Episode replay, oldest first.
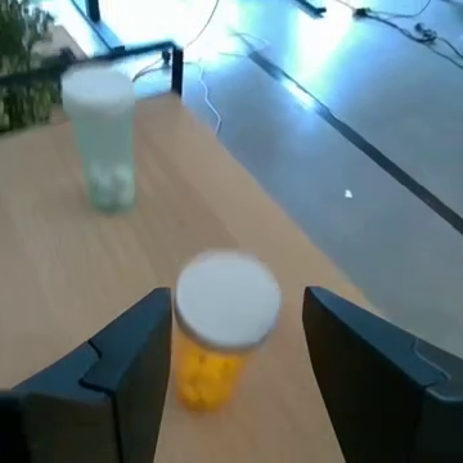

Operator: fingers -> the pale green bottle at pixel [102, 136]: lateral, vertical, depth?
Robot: The displacement from the fingertips to the pale green bottle at pixel [102, 136] in the end-effector frame is 0.051 m to the left, 0.033 m up and 0.072 m forward.
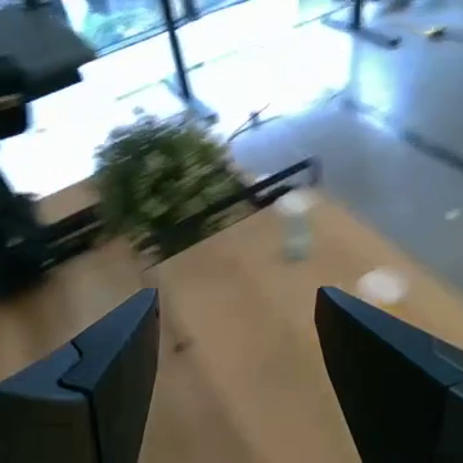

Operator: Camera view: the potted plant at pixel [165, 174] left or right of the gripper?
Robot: To bring the tool in line with the potted plant at pixel [165, 174], nudge it left.
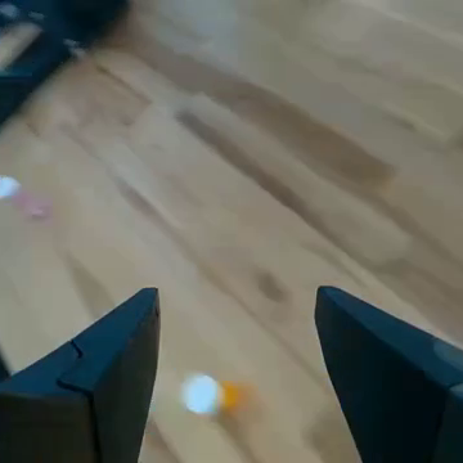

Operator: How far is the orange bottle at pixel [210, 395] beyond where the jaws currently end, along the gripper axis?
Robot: Only counting the approach direction, the orange bottle at pixel [210, 395] is forward of the fingertip plane by 0.143 m.
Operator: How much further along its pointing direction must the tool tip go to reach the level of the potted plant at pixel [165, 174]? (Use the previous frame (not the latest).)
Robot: Depth-wise, along the approach, the potted plant at pixel [165, 174] lies in front of the fingers by 0.344 m.
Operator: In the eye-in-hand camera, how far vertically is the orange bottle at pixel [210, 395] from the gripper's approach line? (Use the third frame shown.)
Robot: Aligning the fingers with the orange bottle at pixel [210, 395], as seen in the wrist camera, takes a vertical move of 0.159 m down.
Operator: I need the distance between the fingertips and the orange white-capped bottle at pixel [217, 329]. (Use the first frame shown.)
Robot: From the fingertips, the distance to the orange white-capped bottle at pixel [217, 329] comes to 0.015 m.
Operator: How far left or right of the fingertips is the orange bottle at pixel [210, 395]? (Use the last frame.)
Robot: Lining my fingers up with the orange bottle at pixel [210, 395] takes a sideways move of 0.007 m to the left.
